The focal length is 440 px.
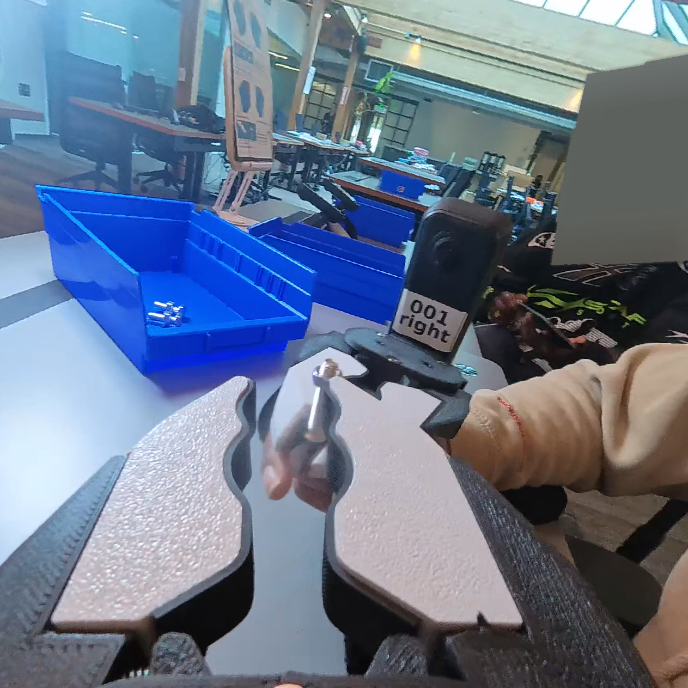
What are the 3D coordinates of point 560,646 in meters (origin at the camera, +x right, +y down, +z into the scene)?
(0.029, 0.042, 0.059)

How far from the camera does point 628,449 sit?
396mm

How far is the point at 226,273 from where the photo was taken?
2.012 feet

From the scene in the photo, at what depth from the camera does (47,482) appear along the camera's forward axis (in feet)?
0.855

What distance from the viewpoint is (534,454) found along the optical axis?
1.249 ft

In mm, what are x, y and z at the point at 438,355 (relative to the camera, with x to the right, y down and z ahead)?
(55, 10, 281)

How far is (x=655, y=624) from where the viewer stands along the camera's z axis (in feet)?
0.961

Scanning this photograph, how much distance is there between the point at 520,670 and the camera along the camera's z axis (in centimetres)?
5.5

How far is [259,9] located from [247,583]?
1.399 m

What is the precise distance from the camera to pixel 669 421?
1.240 ft

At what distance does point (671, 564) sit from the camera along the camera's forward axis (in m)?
1.566

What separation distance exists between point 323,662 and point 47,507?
0.194m

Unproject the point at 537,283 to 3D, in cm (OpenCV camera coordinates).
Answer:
(48.7, -13.9, 125.0)

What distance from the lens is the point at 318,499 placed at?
271 mm

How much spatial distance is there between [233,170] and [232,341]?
75.5 centimetres

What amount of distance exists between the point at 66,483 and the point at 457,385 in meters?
0.258
